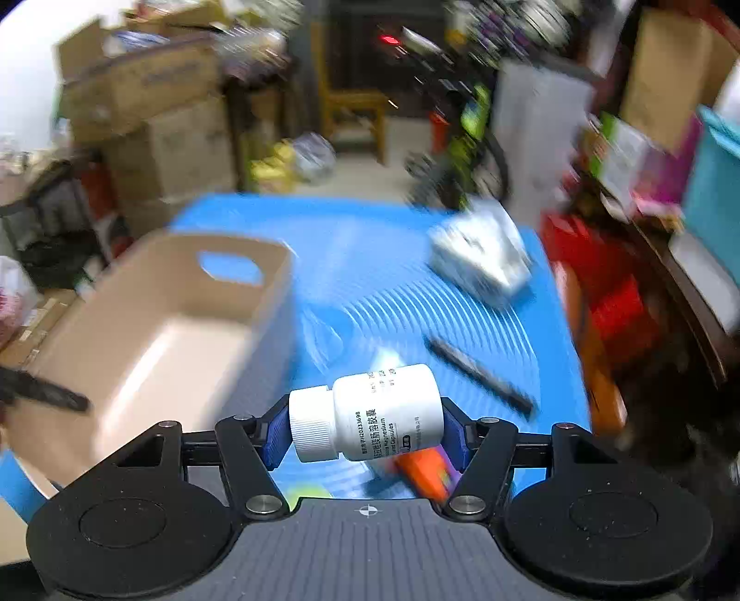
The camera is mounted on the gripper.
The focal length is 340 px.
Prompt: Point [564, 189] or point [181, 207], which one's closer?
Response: point [181, 207]

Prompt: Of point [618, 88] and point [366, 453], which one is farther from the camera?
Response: point [618, 88]

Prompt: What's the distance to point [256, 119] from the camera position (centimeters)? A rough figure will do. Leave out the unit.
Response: 130

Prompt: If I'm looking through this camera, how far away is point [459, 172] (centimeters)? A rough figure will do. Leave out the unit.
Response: 85

